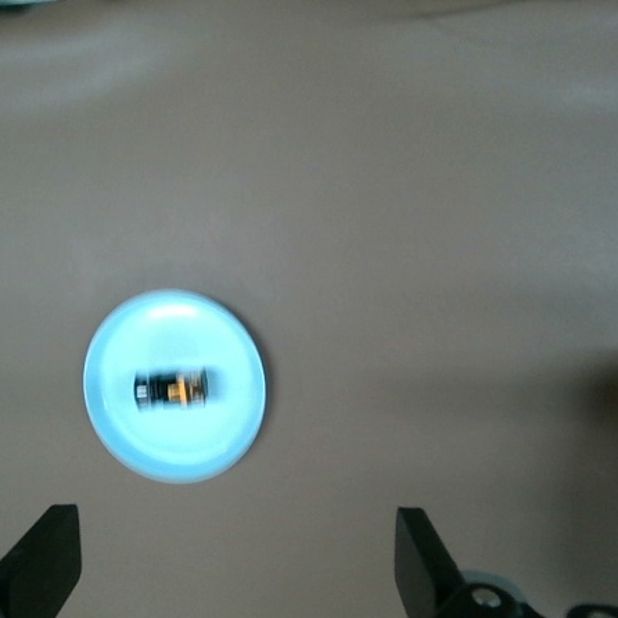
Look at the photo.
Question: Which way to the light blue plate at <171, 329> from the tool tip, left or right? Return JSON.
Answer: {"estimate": "left"}

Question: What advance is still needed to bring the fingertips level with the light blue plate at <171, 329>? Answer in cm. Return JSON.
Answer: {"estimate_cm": 36.5}

